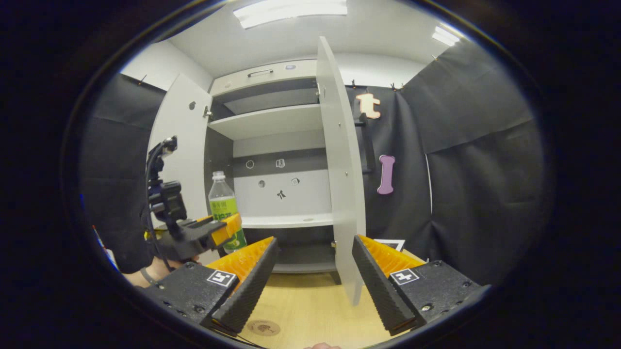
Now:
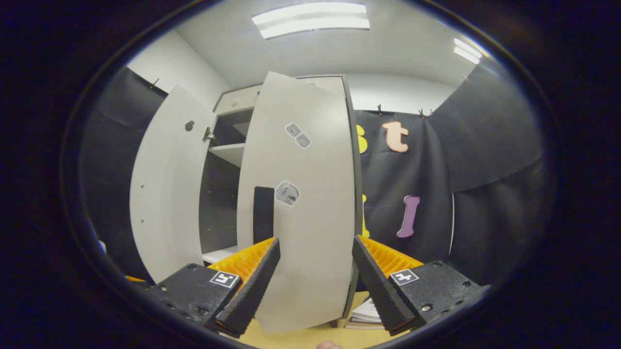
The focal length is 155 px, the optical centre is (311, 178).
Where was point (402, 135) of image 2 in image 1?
[375, 105]
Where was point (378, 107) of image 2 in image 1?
[352, 82]
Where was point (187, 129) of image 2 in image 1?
[191, 108]
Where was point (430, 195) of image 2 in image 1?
[404, 155]
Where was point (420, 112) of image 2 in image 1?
[392, 86]
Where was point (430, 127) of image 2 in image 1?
[401, 98]
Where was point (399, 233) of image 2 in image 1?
[379, 190]
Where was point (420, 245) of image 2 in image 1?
[402, 203]
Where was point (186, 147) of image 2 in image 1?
[191, 124]
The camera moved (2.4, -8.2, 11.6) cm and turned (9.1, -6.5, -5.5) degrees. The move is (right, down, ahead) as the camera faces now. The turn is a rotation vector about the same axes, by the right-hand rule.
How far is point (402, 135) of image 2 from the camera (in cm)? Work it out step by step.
Same point in image 1: (375, 105)
Lens distortion: too large to triangulate
Estimated depth ≈ 89.1 cm
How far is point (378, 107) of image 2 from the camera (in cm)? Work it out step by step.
Same point in image 1: (352, 82)
Lens distortion: too large to triangulate
Estimated depth ≈ 106.2 cm
